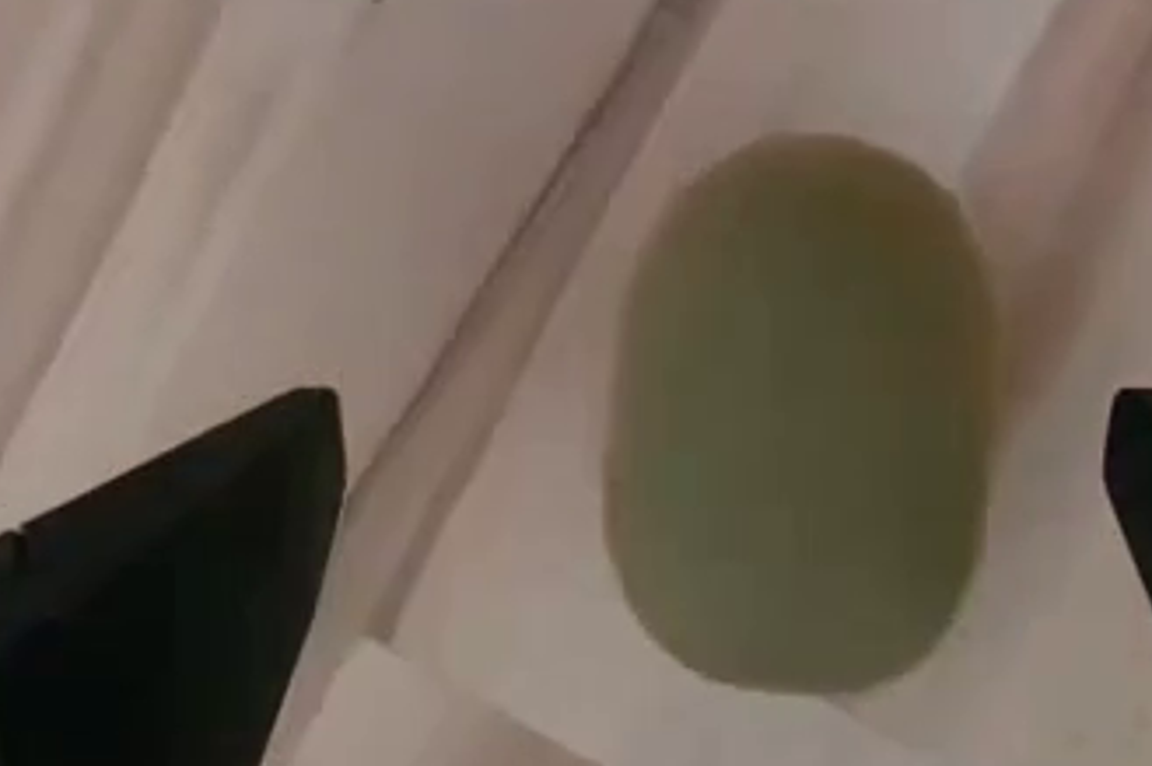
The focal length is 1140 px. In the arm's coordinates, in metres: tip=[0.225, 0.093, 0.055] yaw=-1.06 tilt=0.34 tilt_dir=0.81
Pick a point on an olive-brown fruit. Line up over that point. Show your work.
Olive-brown fruit: pixel (796, 414)
Spot straight below the gripper: (740, 416)
Error right in the picture ~ 0.006 m
Error up in the picture ~ 0.000 m
Picture right, in the arm's axes = (cos(yaw), sin(yaw)) = (cos(-1.06), sin(-1.06)) = (0.489, -0.872)
Picture up, in the arm's axes = (-sin(yaw), cos(yaw)) = (0.872, 0.489)
Move = error right * picture right + error up * picture up = 0.006 * (0.489, -0.872) + 0.000 * (0.872, 0.489) = (0.003, -0.005) m
New position = tip + move = (0.225, 0.093) + (0.003, -0.005) = (0.228, 0.088) m
Length of the move = sqrt(0.003**2 + (-0.005)**2) = 0.006 m
Lined up before the move (within 0.02 m)? 0.006 < 0.02, so yes
